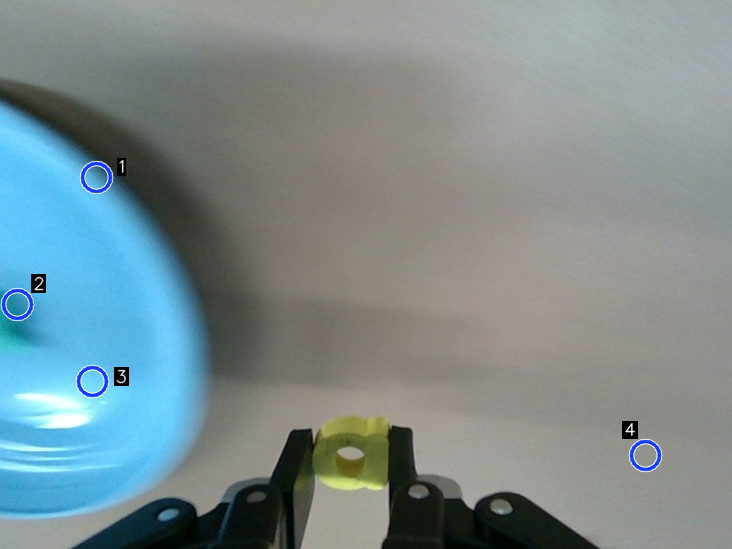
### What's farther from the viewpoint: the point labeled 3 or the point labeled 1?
point labeled 3

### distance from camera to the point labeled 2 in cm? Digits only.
20.5

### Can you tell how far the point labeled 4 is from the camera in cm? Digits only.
21.9

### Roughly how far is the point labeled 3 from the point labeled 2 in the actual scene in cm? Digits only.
4.4

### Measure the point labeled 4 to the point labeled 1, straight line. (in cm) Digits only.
26.0

